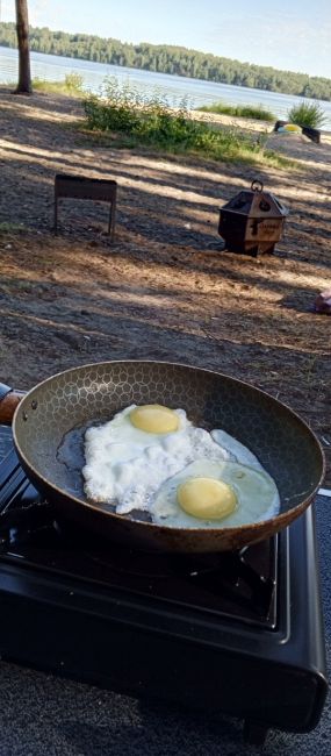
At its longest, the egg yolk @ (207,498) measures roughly 2 in.
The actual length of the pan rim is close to 10 in.
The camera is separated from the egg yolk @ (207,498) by 35 in.
